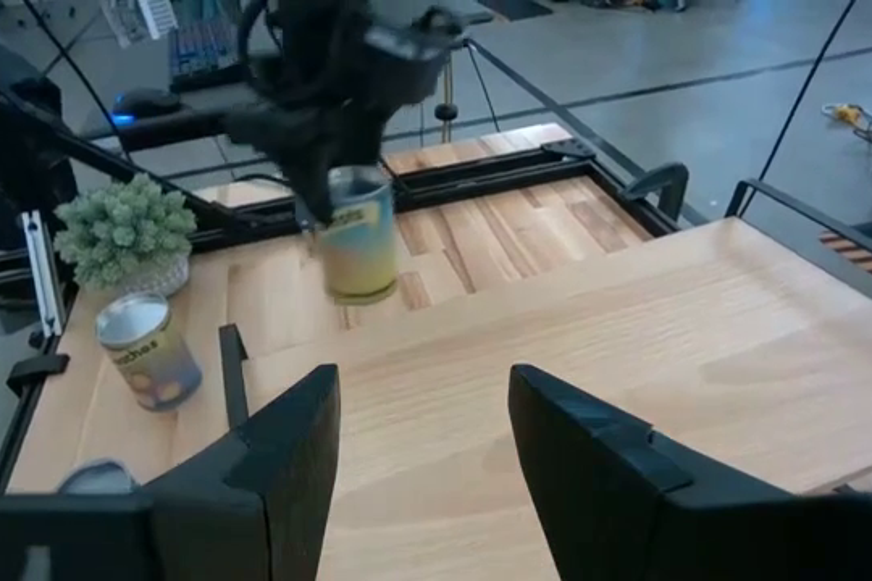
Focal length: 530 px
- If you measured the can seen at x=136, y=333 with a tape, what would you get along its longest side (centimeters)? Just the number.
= 11.7
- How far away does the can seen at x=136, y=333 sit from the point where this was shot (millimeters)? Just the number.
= 464
